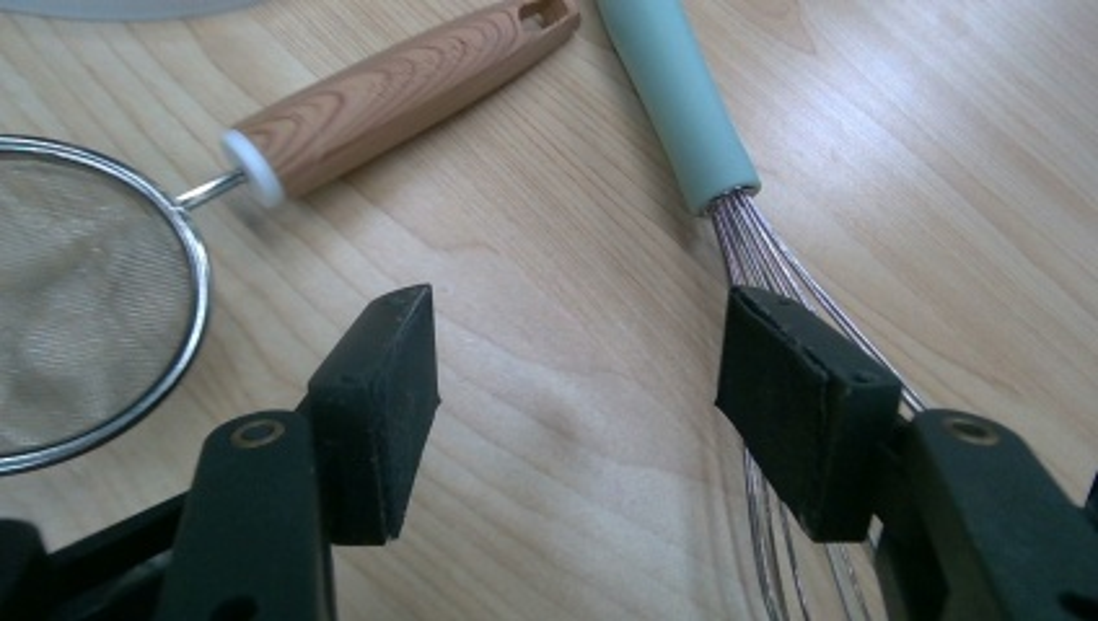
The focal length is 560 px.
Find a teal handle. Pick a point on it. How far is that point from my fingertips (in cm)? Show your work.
Where the fingertips would meet: at (591, 343), depth ≈ 11.2 cm
Teal handle: at (651, 29), depth ≈ 17.8 cm
Forward = object depth - fingertip depth = 17.8 - 11.2 = 6.6 cm
Right of the fingertips ≈ 2.4 cm
Down from the fingertips ≈ -9.6 cm
Total distance = √(forward² + right² + down²) = √(6.6² + 2.4² + (-9.6)²) = 11.9 cm
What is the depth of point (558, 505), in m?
0.150
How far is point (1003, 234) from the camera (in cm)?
21.7
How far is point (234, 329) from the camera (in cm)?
14.5
